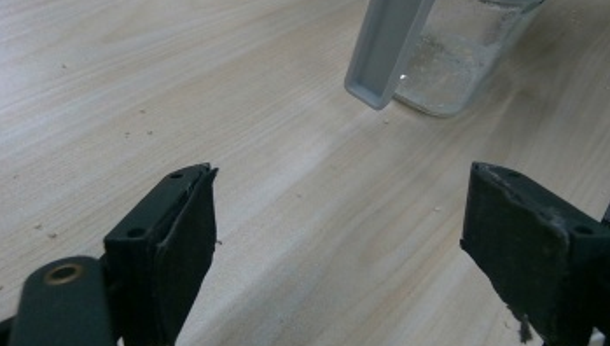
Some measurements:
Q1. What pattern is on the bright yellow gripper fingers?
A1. The gripper fingers are black, not bright yellow.

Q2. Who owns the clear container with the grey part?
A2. Can't tell from the photo.

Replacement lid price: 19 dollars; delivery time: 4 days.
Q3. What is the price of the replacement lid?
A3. The replacement lid costs 19 dollars.

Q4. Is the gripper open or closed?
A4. The gripper is open, with a wide gap between its fingers.

Q5. how far away is the point at (432, 32) from the container @ (465, 46)
A5. 0.6 inches

Q6. What's the distance from my viewpoint to the point at (331, 6)?
A6. 9.8 inches

